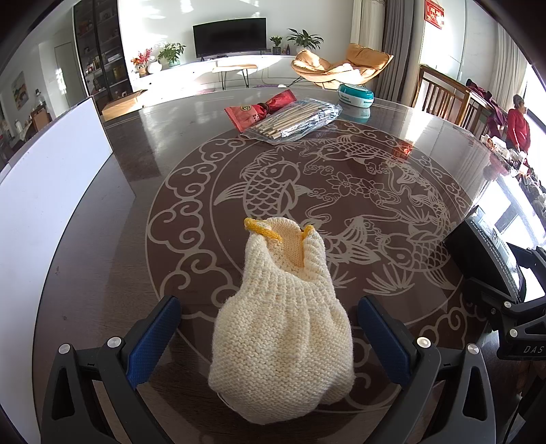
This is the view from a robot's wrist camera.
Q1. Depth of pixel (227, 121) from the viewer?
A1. Approximately 26.0 centimetres.

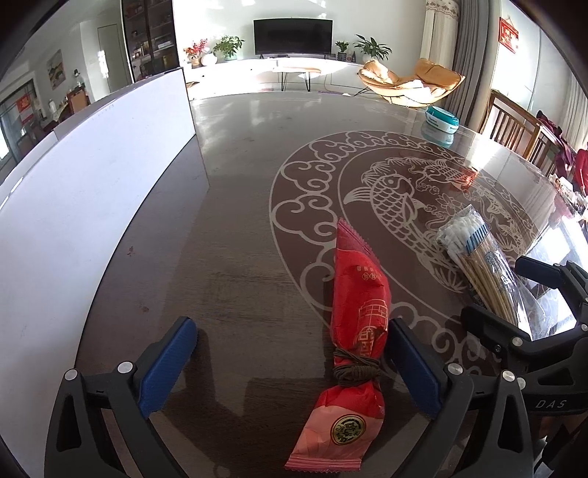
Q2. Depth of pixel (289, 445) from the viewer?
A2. Approximately 7.9 centimetres.

